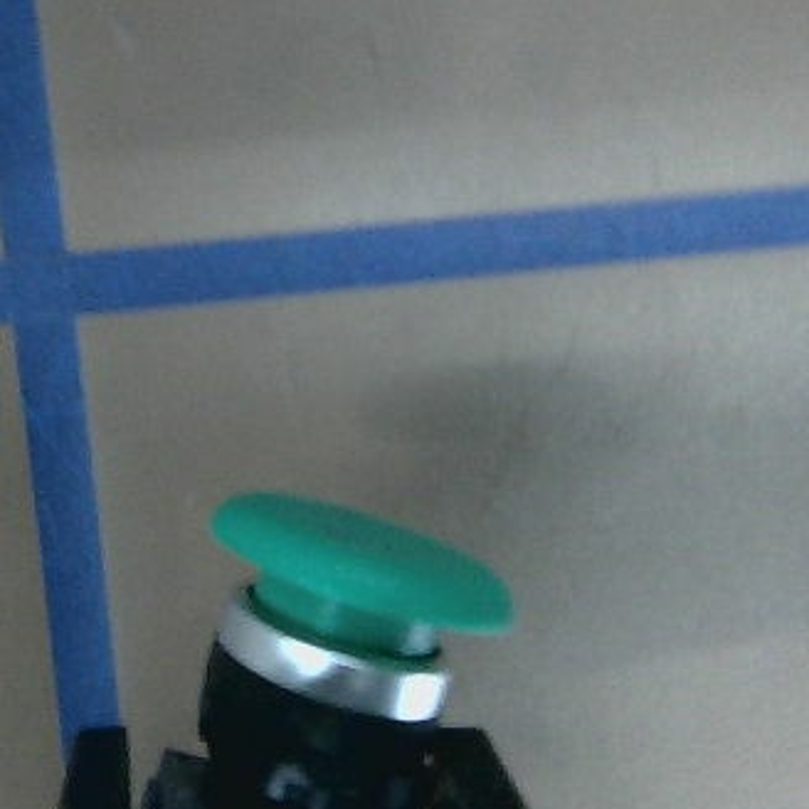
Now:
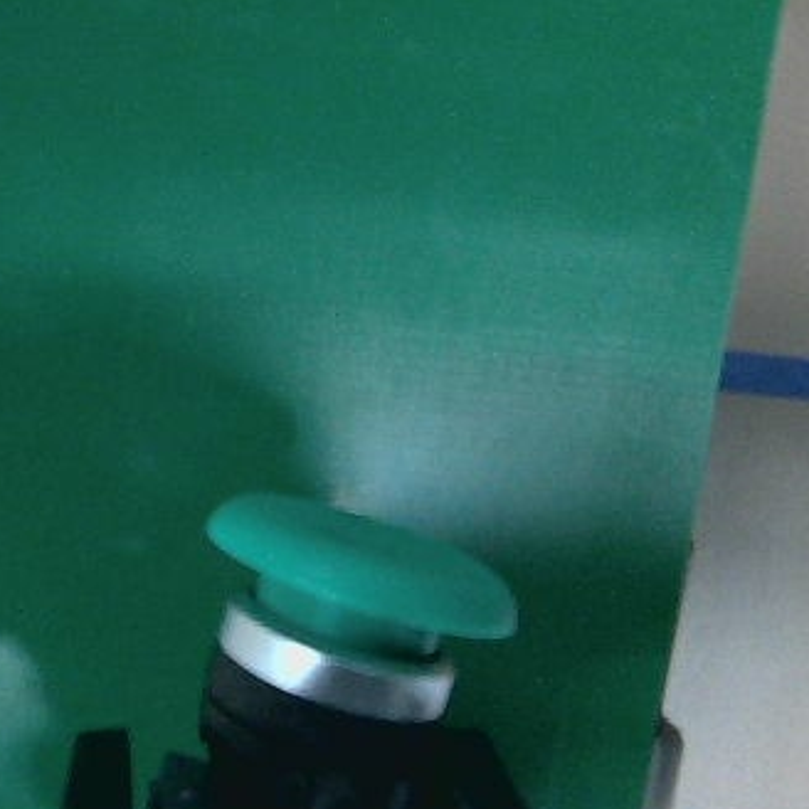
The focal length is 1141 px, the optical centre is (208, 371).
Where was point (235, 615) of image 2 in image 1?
moved
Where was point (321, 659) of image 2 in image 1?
moved
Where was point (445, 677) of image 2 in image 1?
moved
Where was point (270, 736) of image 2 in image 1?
moved
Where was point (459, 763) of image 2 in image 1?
on the gripper
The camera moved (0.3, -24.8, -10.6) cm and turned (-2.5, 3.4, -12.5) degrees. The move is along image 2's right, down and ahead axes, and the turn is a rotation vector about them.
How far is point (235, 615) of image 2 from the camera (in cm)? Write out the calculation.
In image 1: it moved, so can't triangulate
Depth ≈ 15.6 cm
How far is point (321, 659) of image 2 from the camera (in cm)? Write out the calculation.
In image 1: it moved, so can't triangulate
Depth ≈ 14.7 cm
